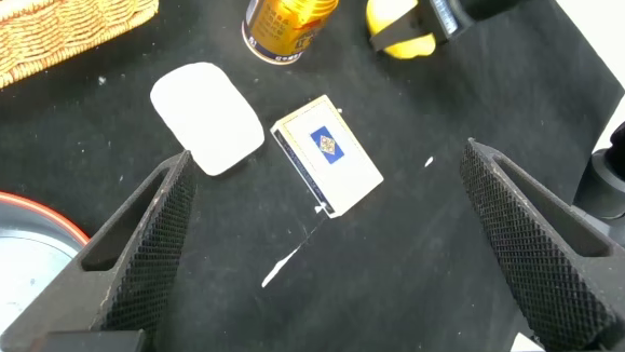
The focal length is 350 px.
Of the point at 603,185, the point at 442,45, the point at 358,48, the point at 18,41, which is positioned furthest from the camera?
the point at 603,185

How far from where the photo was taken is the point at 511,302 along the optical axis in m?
0.38

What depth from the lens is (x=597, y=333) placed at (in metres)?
0.07

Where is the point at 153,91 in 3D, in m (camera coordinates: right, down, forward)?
(-0.119, -0.063, 0.255)

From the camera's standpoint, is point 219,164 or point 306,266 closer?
point 219,164

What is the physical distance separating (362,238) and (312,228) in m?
0.05

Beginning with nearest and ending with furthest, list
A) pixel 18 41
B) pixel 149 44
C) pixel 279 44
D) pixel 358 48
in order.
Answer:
1. pixel 18 41
2. pixel 149 44
3. pixel 279 44
4. pixel 358 48

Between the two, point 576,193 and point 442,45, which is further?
point 576,193

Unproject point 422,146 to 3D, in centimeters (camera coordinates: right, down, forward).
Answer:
(11.9, -3.2, 38.2)

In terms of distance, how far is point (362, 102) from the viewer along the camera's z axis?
0.36 m

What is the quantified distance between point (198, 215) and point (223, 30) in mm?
170

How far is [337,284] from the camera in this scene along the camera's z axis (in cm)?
29.1

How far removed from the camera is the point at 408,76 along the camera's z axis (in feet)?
1.32

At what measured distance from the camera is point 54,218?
0.17 meters

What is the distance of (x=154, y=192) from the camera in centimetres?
9.2

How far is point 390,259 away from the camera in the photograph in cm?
32.2

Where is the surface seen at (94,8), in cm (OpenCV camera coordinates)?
(-14.9, -11.5, 22.9)

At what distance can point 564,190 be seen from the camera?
0.48m

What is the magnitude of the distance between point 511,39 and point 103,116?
1.807 feet

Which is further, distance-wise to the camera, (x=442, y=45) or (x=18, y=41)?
(x=442, y=45)

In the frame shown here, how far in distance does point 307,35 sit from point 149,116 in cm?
14.7

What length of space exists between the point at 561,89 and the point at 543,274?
590mm

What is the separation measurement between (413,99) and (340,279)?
0.22m
